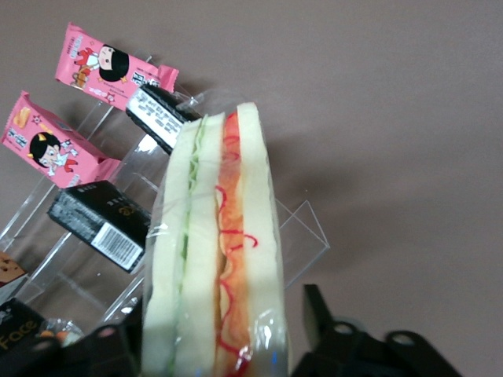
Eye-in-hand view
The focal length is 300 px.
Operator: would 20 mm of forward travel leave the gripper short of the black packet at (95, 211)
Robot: Yes
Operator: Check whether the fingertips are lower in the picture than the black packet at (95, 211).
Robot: Yes
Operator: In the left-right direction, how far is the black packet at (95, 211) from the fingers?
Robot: Left: 10.2 cm
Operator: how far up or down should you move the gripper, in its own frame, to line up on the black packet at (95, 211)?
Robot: Up: 3.0 cm
